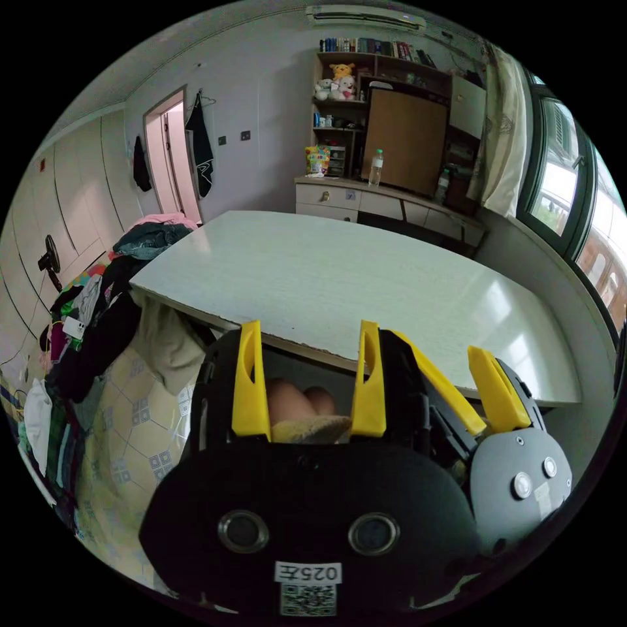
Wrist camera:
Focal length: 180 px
Measured from the camera, the closer of point <283, 347> and point <386, 215> is point <283, 347>.
Measured from the camera, the closer of point <422, 328> and point <342, 285> is point <422, 328>.
Measured from the camera, the closer of point <153, 337> and point <417, 328> is point <417, 328>.
Looking through the camera, point <204, 191> is about 1720 mm away.
